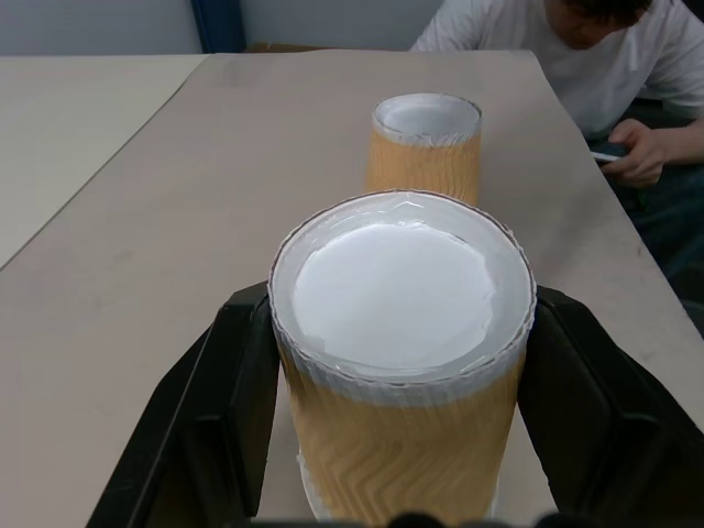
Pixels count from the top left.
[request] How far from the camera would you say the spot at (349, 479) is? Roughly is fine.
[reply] 82 millimeters.
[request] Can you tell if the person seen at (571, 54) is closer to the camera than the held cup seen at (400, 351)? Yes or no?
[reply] No.
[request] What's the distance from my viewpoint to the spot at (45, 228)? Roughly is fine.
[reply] 290 millimeters.
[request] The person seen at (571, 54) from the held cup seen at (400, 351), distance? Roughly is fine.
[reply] 925 millimeters.
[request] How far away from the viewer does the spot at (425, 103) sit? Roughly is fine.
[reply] 222 millimeters.
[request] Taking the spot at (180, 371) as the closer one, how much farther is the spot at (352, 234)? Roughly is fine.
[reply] 33 millimeters.
